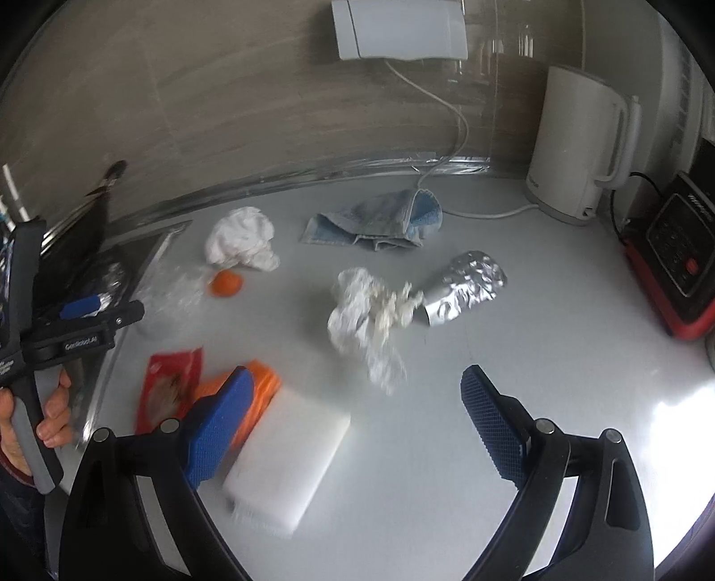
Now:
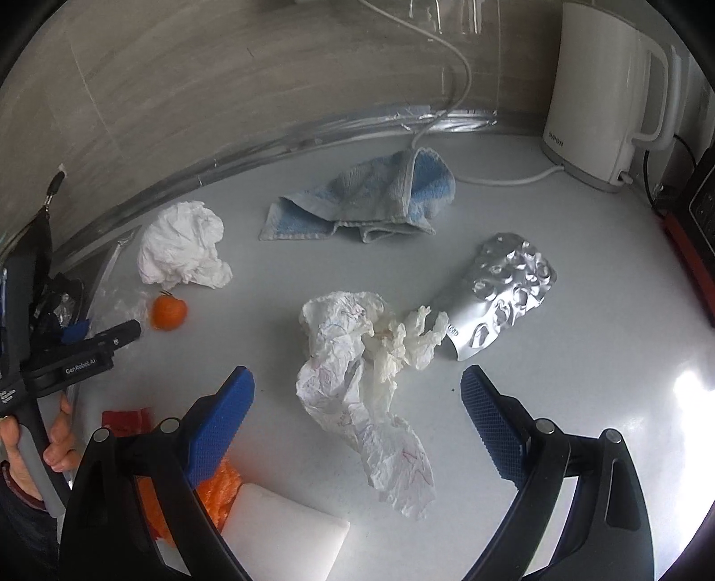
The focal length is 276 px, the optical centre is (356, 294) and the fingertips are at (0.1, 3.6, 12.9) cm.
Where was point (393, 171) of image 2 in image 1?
[400, 203]
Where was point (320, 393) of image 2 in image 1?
[341, 329]
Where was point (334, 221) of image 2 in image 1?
[356, 234]
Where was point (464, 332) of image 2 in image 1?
[434, 306]
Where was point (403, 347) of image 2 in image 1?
[394, 305]
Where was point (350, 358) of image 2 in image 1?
[362, 311]
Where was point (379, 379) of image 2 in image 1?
[378, 328]
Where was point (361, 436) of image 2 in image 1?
[364, 353]
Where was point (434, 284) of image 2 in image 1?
[419, 279]
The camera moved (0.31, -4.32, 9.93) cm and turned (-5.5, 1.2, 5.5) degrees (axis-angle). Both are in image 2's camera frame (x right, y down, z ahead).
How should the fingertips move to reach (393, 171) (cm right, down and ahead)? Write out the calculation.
Same point in image 1: (400, 203)
Lens distortion: small
Corrected for the turn = (400, 203) rotated by (5.5, -1.2, -5.5) degrees = (385, 169)
Shift in x = 385 - 393 = -8 px, too small to triangulate
Estimated depth ≈ 22.0 cm
Right of the camera ≈ 3.2 cm
Down from the camera ≈ -10.5 cm
Offset = (right, down, depth) - fingertips = (3.2, -10.5, 22.0) - (0.1, 3.6, 12.9) = (3.1, -14.1, 9.1) cm
Between the fingers? no
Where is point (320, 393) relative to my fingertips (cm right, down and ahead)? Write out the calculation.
Same point in image 1: (341, 329)
Lens distortion: small
Corrected for the turn = (341, 329) rotated by (5.5, -1.2, -5.5) degrees = (337, 304)
Shift in y = 304 - 393 = -89 px
Pixels from centre = 304 - 294 = 10 px
Depth = (focal length * move down - pixels from centre * move ahead) / shift = (276 * (-4.32) - 10 * 9.93) / (-89) = (-1192.32 - 99.3) / (-89) = -1291.62 / (-89) = 14.5 cm
Right of the camera ≈ -2.0 cm
Down from the camera ≈ 5.5 cm
Offset = (right, down, depth) - fingertips = (-2.0, 5.5, 14.5) - (0.1, 3.6, 12.9) = (-2.1, 1.9, 1.6) cm
Between the fingers? no
